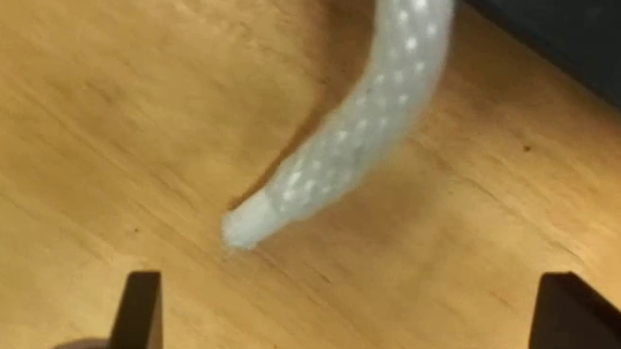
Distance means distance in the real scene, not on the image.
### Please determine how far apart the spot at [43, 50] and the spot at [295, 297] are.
Roughly 0.118 m.

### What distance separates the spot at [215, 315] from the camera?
Approximately 0.240 m.

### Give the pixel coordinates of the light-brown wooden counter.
[10, 162]

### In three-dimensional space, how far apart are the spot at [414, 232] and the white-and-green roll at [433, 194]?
No white-and-green roll in view, so I can't say.

